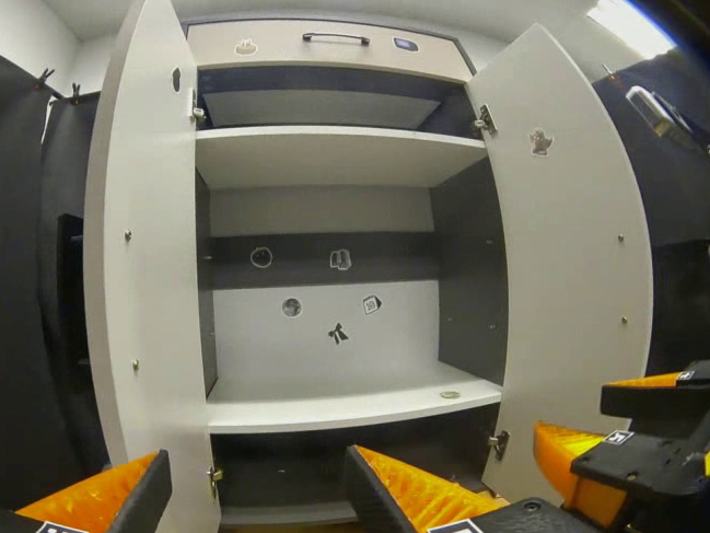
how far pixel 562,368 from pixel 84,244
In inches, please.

~19.9 inches

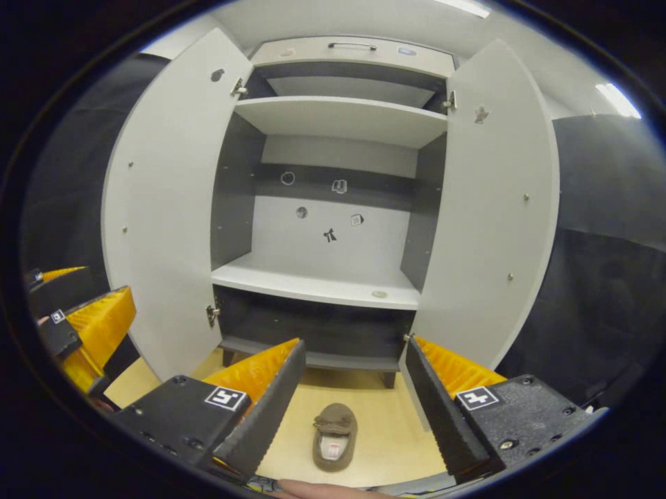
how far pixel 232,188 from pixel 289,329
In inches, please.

~18.3 inches

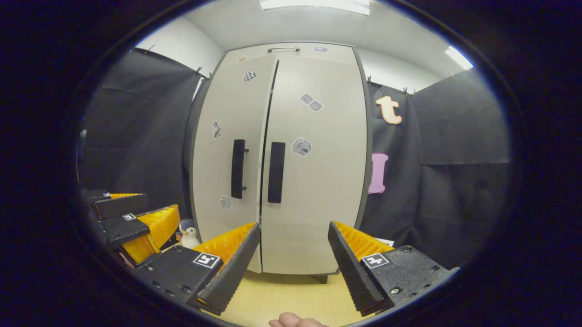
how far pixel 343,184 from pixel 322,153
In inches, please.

~3.6 inches

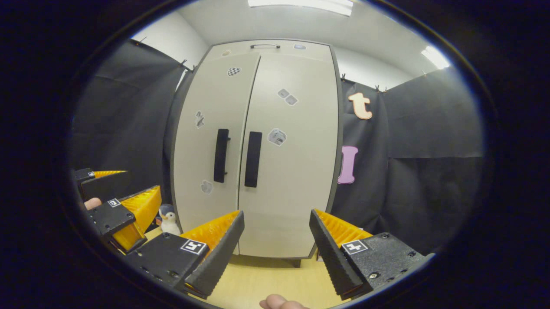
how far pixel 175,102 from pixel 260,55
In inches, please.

~46.6 inches

